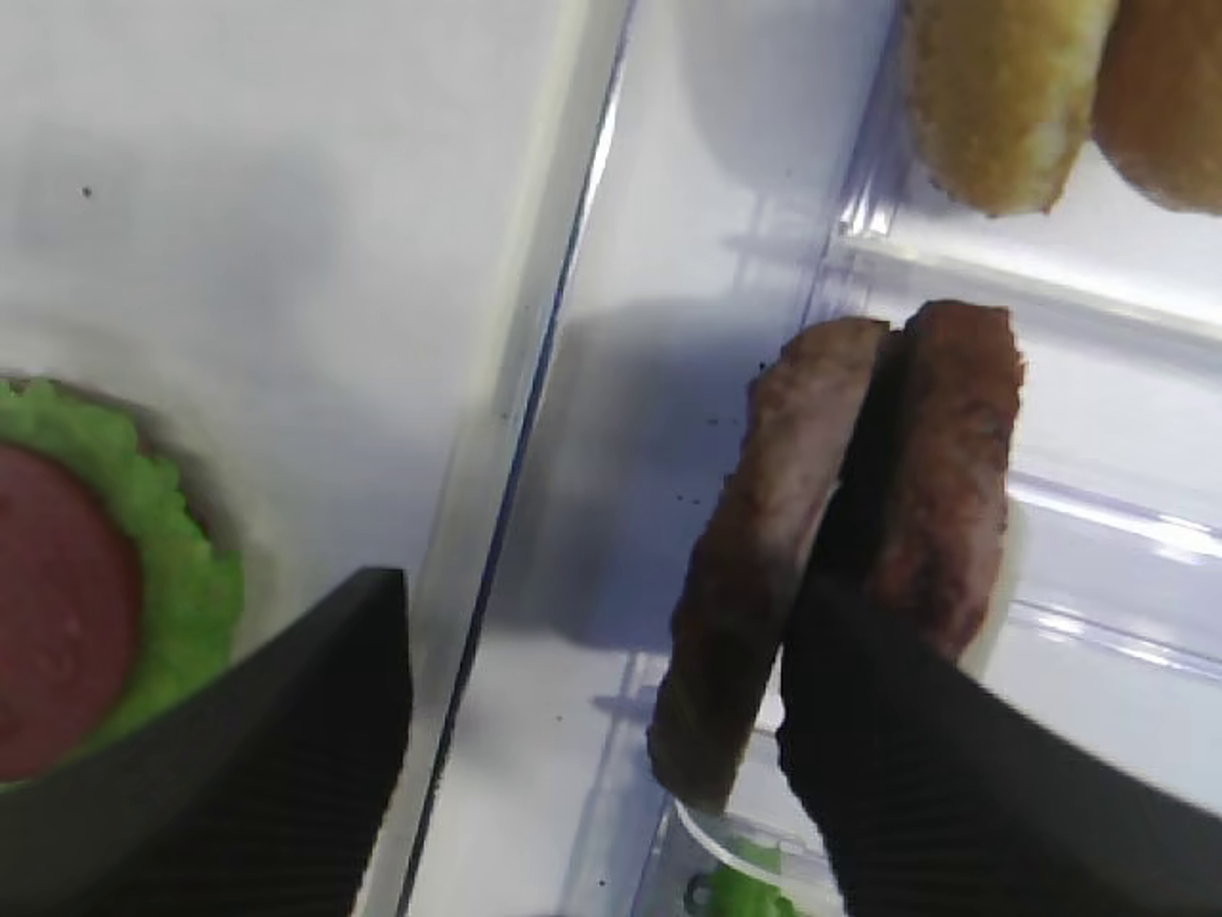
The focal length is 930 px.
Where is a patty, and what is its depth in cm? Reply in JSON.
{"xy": [69, 568], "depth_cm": 21.7}
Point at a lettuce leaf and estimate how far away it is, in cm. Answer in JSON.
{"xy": [193, 581], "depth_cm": 22.1}
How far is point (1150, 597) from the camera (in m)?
0.213
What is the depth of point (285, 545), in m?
0.238
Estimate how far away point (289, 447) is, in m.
0.235
